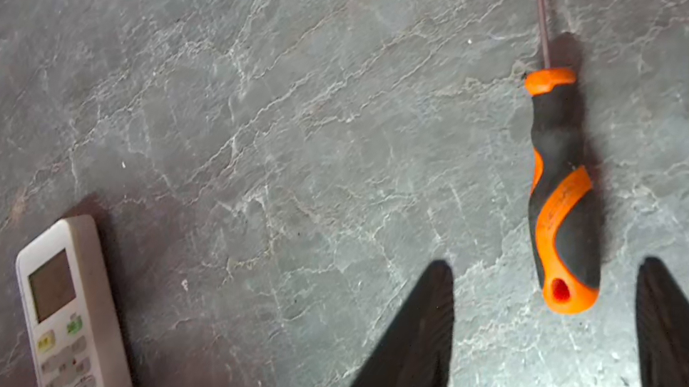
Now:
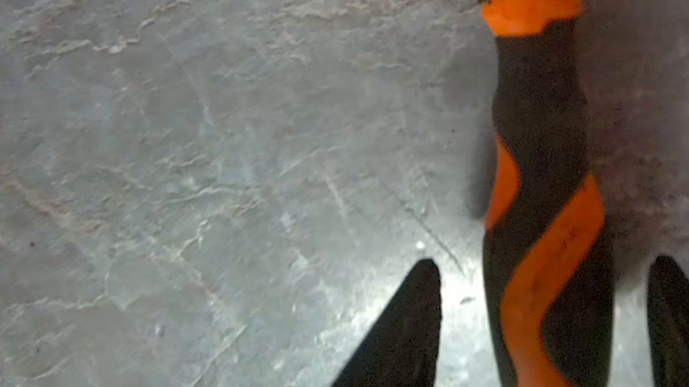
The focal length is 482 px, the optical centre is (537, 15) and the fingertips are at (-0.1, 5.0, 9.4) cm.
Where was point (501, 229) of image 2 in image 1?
[535, 192]
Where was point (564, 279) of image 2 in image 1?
[565, 211]
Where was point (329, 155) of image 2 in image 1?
[452, 172]
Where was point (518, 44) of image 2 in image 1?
[540, 98]
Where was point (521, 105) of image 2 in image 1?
[541, 128]
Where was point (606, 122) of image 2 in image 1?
[597, 144]
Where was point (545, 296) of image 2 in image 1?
[555, 221]
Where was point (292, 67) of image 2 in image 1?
[434, 123]
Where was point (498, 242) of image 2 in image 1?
[534, 199]
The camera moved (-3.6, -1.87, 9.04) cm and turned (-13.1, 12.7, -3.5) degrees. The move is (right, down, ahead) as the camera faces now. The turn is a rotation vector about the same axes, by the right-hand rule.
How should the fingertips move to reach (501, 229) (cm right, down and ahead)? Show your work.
Same point in image 1: (535, 192)
Lens distortion: small
Corrected for the turn = (535, 192) rotated by (13.1, -12.7, 3.5) degrees = (422, 74)
Parallax in y = 74 - 229 = -155 px
Pixels from centre = 74 - 15 = 59 px
Depth = (focal length * move down - pixels from centre * move ahead) / parallax = (482 * (-1.87) - 59 * 9.04) / (-155) = (-901.34 - 533.36) / (-155) = -1434.7 / (-155) = 9.3 cm
Right of the camera ≈ -0.7 cm
Down from the camera ≈ 3.8 cm
From the fingertips = (right, down, depth) - fingertips = (-0.7, 3.8, 9.3) - (-0.1, 5.0, 9.4) = (-0.6, -1.2, -0.1) cm
Between the fingers? maybe
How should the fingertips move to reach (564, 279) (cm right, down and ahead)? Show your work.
Same point in image 1: (565, 211)
Lens distortion: small
Corrected for the turn = (565, 211) rotated by (13.1, -12.7, 3.5) degrees = (450, 91)
Parallax in y = 91 - 279 = -188 px
Pixels from centre = 91 - 15 = 76 px
Depth = (focal length * move down - pixels from centre * move ahead) / parallax = (482 * (-1.87) - 76 * 9.04) / (-188) = (-901.34 - 687.04) / (-188) = -1588.38 / (-188) = 8.4 cm
Right of the camera ≈ 0.5 cm
Down from the camera ≈ 4.3 cm
From the fingertips = (right, down, depth) - fingertips = (0.5, 4.3, 8.4) - (-0.1, 5.0, 9.4) = (0.6, -0.7, -1.0) cm
Between the fingers? maybe
